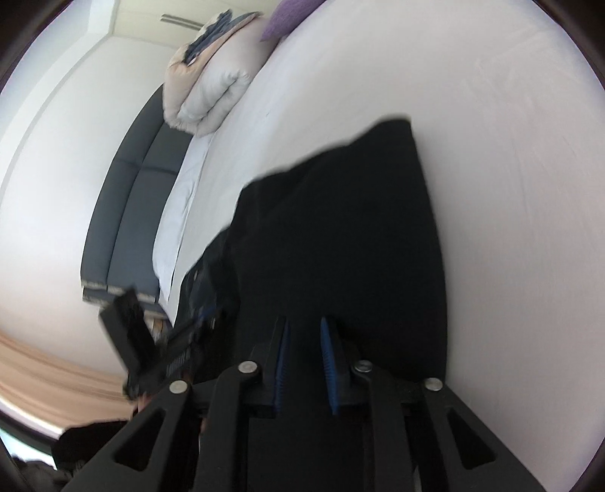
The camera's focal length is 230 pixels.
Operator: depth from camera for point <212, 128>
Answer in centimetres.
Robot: Estimated at 110.9 cm.
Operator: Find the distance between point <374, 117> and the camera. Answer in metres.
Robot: About 0.149 m from the camera.
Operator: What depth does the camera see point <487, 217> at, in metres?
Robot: The camera is 0.076 m from point <487, 217>.
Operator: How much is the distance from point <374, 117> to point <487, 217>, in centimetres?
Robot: About 12.0 cm, straight-line.
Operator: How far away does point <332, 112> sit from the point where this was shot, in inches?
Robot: 7.8 in.
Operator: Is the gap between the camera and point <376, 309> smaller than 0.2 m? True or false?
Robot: true
